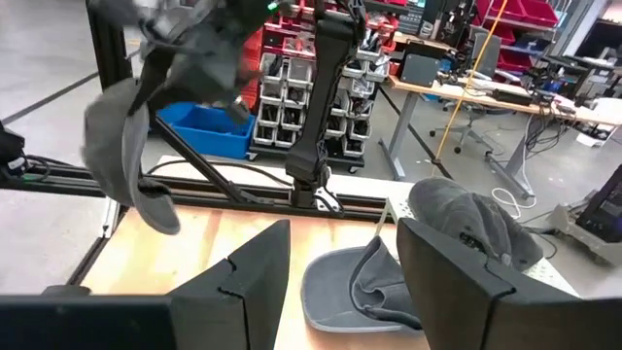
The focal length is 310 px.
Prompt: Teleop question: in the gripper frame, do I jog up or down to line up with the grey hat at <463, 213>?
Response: down

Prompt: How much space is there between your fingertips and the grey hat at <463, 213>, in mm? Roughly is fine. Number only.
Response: 395

